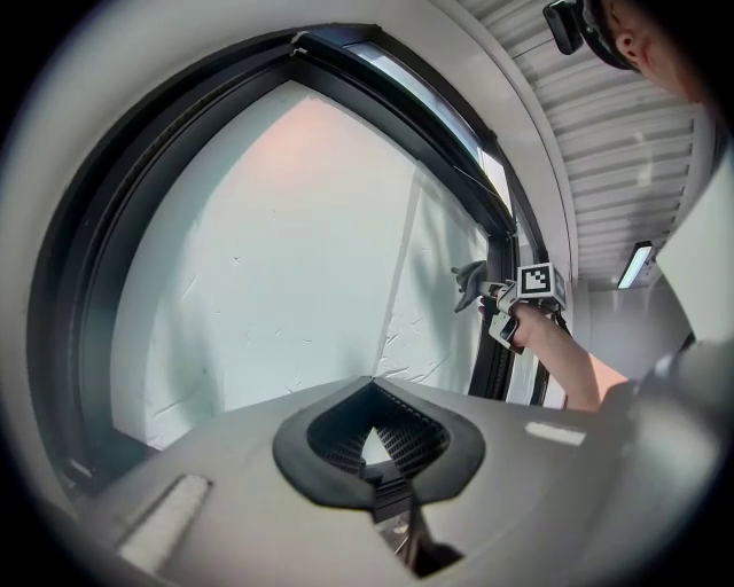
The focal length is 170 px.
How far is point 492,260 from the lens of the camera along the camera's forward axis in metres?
0.539

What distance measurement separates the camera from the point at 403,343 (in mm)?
324

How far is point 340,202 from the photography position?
0.898ft

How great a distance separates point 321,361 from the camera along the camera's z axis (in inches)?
9.53

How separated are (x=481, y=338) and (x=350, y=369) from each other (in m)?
0.444

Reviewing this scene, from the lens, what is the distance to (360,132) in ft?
0.999

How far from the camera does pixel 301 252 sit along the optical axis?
0.781 ft

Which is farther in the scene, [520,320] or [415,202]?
[415,202]

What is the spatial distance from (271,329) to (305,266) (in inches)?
3.93

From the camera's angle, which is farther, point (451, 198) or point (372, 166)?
point (451, 198)

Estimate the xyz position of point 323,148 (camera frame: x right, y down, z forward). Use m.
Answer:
(-0.083, -0.266, 0.261)

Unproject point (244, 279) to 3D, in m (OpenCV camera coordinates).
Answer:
(-0.161, -0.017, 0.197)

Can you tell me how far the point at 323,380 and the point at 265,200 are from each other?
0.281 m

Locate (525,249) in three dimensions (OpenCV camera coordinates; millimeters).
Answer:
(1396, -381, 1205)

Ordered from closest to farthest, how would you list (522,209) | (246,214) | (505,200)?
(246,214)
(505,200)
(522,209)

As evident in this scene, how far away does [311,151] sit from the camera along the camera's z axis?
24.9 cm

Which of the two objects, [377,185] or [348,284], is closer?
[348,284]

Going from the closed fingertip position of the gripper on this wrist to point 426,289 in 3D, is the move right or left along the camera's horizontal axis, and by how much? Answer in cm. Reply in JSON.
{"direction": "right", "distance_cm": 11.7}

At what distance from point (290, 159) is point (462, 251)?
477 millimetres

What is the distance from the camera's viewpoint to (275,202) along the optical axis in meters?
0.220

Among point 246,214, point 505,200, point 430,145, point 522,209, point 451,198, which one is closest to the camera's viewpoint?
point 246,214

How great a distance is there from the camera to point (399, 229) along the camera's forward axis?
13.32 inches

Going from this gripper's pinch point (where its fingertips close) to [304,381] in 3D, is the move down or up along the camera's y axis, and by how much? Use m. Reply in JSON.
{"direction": "down", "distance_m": 0.076}

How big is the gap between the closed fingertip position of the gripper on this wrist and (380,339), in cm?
19.0

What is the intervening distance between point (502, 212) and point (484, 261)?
0.865 ft

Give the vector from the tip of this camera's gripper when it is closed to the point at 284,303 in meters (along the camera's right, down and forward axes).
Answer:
(-0.122, -0.038, 0.113)

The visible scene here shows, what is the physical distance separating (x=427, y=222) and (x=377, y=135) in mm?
245
